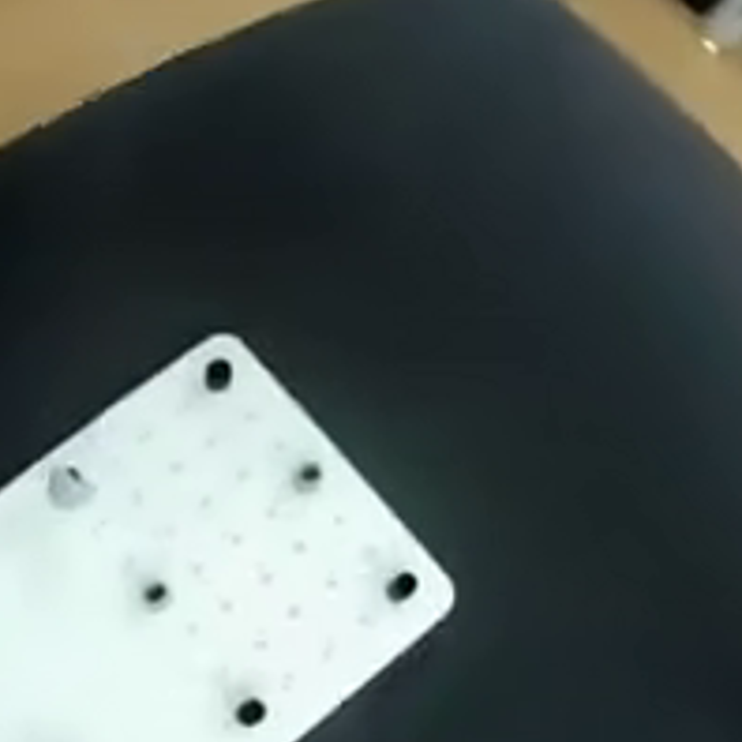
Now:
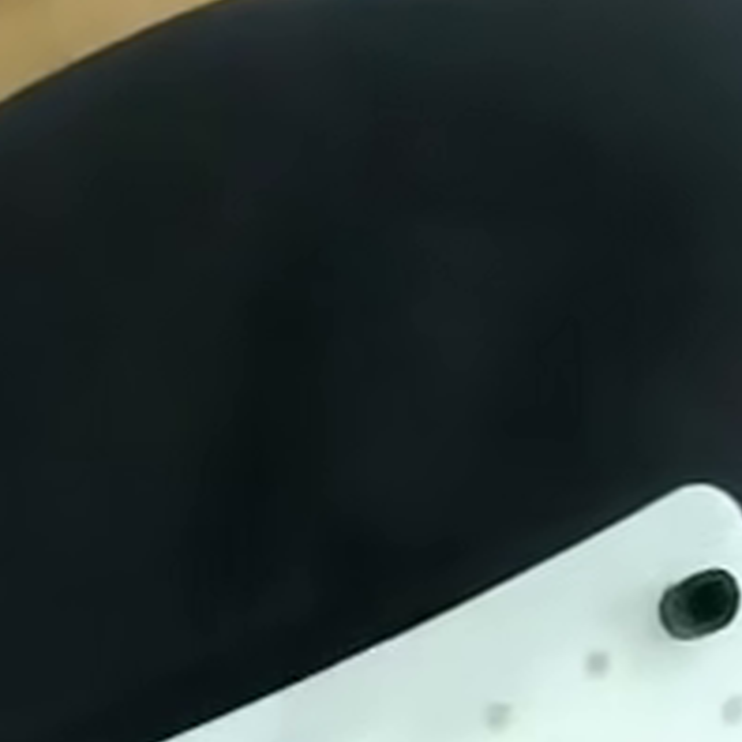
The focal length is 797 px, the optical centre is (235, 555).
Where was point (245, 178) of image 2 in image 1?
[16, 247]
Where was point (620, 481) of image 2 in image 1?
[190, 339]
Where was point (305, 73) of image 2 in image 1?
[36, 191]
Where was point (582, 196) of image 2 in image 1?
[167, 228]
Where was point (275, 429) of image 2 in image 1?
[45, 349]
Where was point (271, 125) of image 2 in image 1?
[24, 220]
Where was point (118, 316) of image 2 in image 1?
out of view
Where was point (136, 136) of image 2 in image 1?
out of view
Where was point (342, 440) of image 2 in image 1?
[73, 347]
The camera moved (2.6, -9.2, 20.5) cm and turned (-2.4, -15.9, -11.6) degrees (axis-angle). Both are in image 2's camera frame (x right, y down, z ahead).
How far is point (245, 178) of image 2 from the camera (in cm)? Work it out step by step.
Same point in image 1: (16, 247)
Lens distortion: too large to triangulate
Estimated depth ≈ 16.8 cm
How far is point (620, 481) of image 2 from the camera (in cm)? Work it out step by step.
Same point in image 1: (190, 339)
Lens distortion: too large to triangulate
Estimated depth ≈ 13.7 cm
